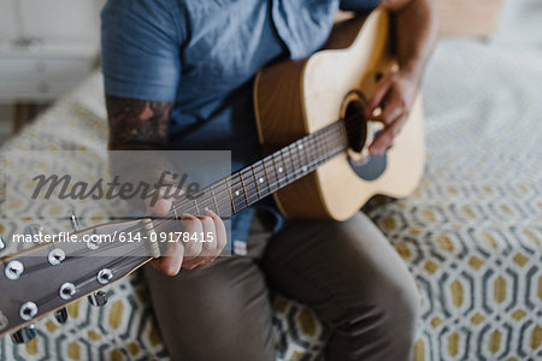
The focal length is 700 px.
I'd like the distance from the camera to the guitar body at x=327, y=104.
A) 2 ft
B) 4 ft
B) 4 ft
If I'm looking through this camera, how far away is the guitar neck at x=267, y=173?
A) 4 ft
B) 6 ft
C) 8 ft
A) 4 ft
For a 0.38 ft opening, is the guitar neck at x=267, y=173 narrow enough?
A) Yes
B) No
A) Yes
